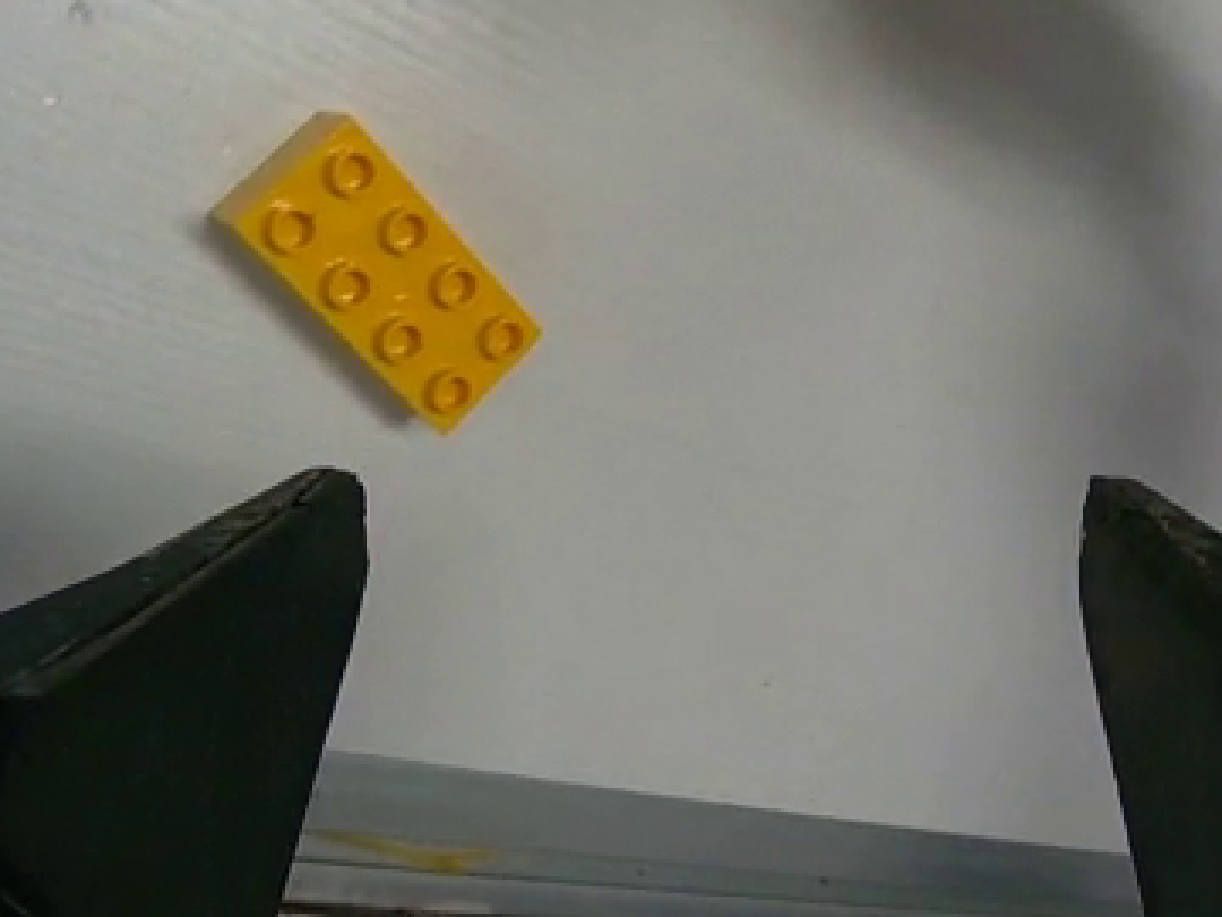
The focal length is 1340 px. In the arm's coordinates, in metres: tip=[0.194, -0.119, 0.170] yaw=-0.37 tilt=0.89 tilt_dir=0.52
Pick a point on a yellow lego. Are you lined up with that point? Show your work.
Yellow lego: pixel (330, 219)
Going straight down, the gripper lands at: (262, 290)
Error right in the picture ~ 0.009 m
Error up in the picture ~ 0.016 m
Picture right, in the arm's axes = (cos(yaw), sin(yaw)) = (cos(-0.37), sin(-0.37)) = (0.932, -0.362)
Picture up, in the arm's axes = (-sin(yaw), cos(yaw)) = (0.362, 0.932)
Move = error right * picture right + error up * picture up = 0.009 * (0.932, -0.362) + 0.016 * (0.362, 0.932) = (0.014, 0.012) m
Goal = tip + move = (0.194, -0.119) + (0.014, 0.012) = (0.208, -0.107) m
Distance to move = sqrt(0.014**2 + 0.012**2) = 0.018 m
Lined up (within 0.02 m)? 0.018 < 0.02, so yes
